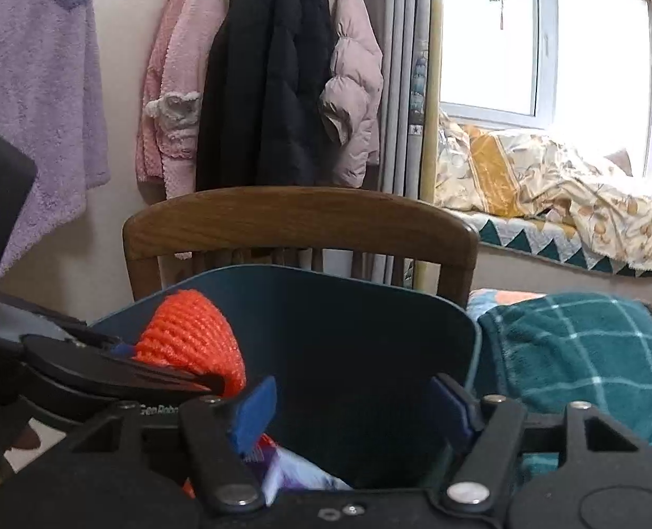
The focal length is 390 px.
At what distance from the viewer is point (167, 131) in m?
0.946

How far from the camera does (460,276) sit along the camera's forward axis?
437 millimetres

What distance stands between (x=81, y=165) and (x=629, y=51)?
8.995ft

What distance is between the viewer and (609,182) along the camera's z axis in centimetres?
137.0

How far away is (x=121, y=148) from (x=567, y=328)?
1059 millimetres

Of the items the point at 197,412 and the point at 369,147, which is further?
the point at 369,147

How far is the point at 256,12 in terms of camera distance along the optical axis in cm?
77.1

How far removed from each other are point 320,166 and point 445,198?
2.110 feet

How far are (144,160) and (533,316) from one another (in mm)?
993

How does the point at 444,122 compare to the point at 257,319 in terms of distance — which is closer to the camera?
the point at 257,319

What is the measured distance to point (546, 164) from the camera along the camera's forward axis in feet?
4.692

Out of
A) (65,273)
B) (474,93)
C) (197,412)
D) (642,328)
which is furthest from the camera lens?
(474,93)

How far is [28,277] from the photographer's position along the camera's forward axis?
61.4 centimetres

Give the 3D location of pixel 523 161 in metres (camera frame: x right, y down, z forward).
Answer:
(0.821, -0.450, 1.480)

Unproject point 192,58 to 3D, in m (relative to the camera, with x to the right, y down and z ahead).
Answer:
(-0.365, -0.555, 0.910)

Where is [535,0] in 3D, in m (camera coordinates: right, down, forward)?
(1.130, -1.538, 1.617)

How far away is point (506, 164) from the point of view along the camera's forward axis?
1.512m

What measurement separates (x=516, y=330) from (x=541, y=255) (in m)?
1.019

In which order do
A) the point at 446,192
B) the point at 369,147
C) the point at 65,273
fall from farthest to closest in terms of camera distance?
1. the point at 446,192
2. the point at 369,147
3. the point at 65,273

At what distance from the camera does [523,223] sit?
1347mm

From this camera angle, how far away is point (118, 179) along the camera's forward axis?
91.8cm

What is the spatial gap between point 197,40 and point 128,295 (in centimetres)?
72.5

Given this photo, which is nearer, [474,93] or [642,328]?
[642,328]
